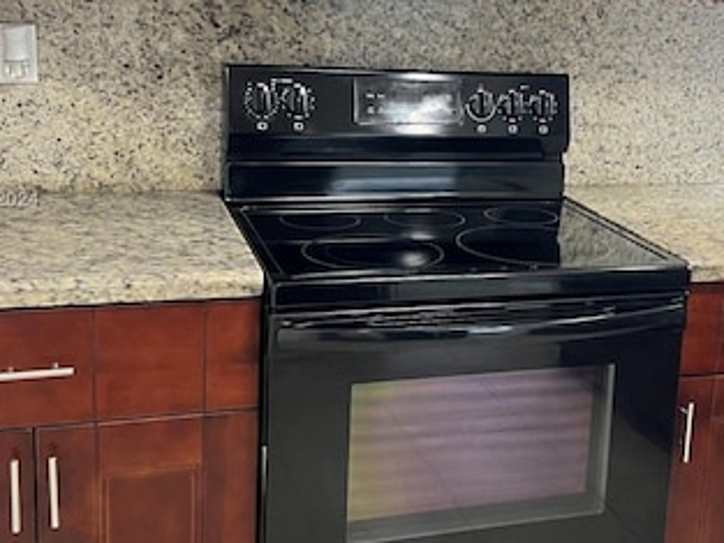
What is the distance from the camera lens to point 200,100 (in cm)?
230

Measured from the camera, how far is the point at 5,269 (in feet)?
5.82

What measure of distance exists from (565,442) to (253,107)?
3.00 feet

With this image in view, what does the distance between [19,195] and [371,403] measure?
0.88 m

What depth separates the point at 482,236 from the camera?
2118 mm

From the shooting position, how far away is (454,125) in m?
2.36

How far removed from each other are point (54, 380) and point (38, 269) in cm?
17

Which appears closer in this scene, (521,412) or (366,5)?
(521,412)

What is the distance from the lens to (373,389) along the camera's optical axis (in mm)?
1854

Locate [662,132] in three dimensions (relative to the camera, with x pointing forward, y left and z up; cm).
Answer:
(257, -72, 33)

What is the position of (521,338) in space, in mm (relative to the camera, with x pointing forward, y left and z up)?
(1878, -274, -115)

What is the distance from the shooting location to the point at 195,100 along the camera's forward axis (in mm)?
2297

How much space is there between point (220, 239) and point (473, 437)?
0.57 meters

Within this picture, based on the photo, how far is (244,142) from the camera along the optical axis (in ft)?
7.44

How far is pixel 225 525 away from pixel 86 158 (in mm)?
822

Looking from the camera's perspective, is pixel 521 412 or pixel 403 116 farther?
pixel 403 116

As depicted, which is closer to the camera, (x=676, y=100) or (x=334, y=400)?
(x=334, y=400)

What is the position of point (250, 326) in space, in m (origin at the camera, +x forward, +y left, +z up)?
(1.82, 0.18, -0.09)

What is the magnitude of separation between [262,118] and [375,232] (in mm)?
357

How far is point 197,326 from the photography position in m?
1.80

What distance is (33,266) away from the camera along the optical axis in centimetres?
179
